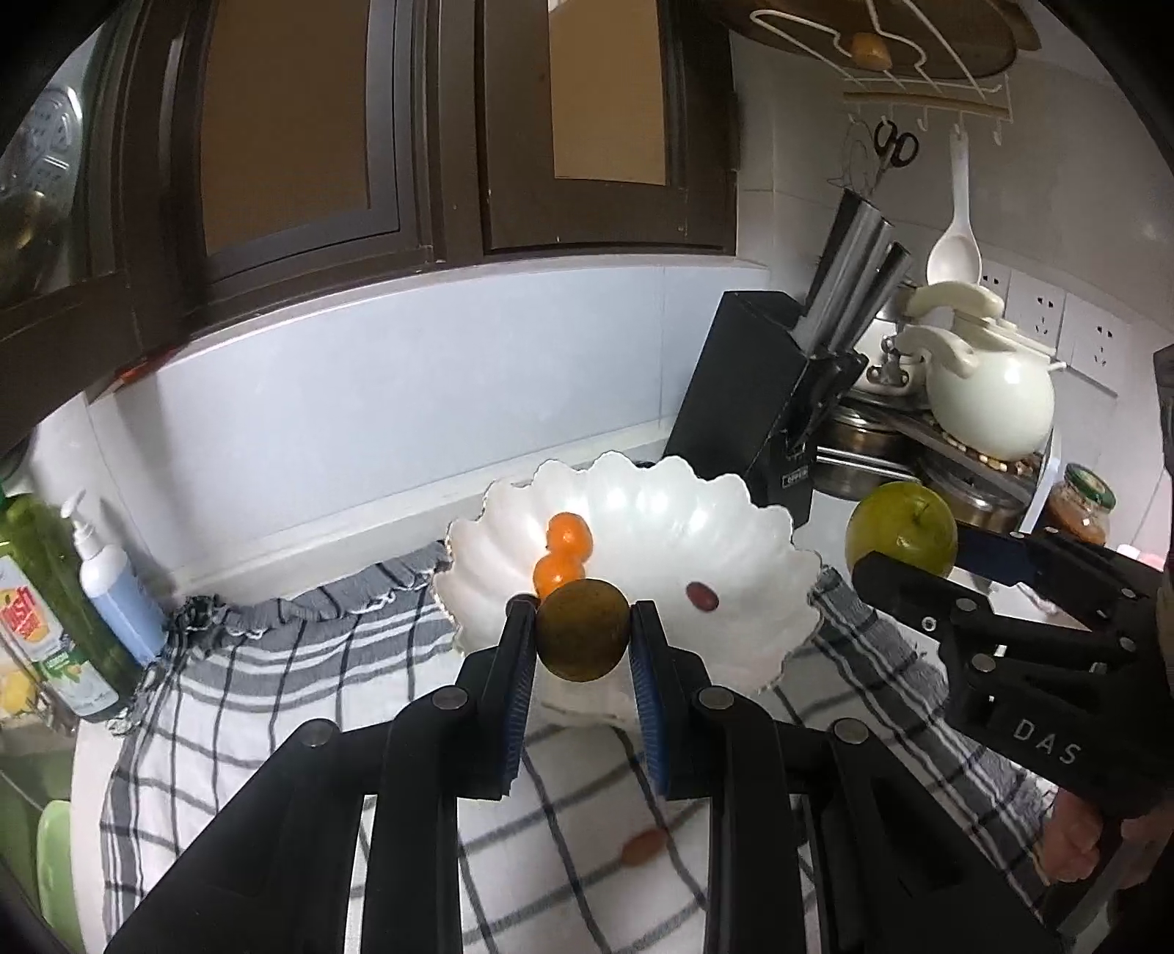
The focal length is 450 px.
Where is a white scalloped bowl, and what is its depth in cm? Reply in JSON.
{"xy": [666, 528], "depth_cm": 42.1}
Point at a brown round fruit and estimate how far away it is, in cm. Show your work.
Pixel: (585, 614)
Opposite edges: (582, 579), (582, 681)
Apparent size = 681 - 579 = 102 px
Actual size ≈ 2.7 cm
Distance = focal length × actual size / apparent size = 450 × 2.7 / 102 = 11.9 cm
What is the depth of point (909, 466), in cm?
42.4
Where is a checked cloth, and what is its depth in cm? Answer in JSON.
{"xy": [348, 650], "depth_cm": 32.3}
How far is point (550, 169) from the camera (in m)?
0.380
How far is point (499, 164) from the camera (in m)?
0.353
